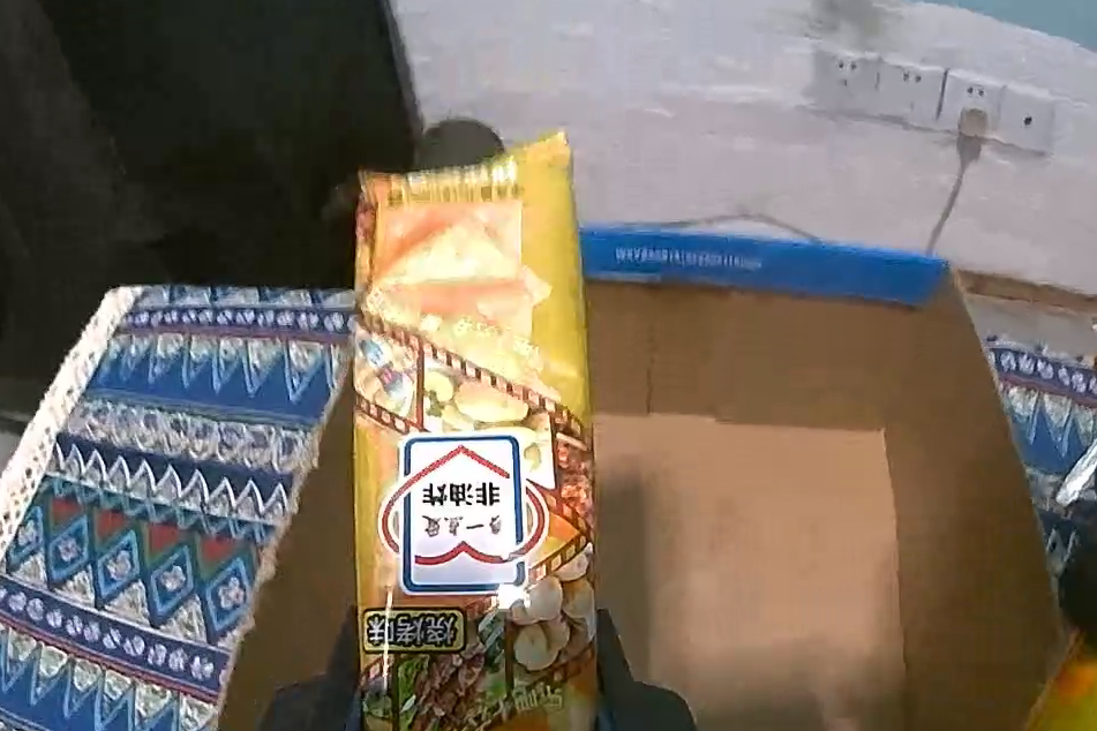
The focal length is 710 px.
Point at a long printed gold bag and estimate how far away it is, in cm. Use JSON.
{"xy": [473, 398], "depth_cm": 10.1}
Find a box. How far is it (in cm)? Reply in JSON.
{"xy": [819, 533], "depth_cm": 29.2}
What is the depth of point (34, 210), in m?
0.439
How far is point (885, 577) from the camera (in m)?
0.272
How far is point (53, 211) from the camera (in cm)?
44.1
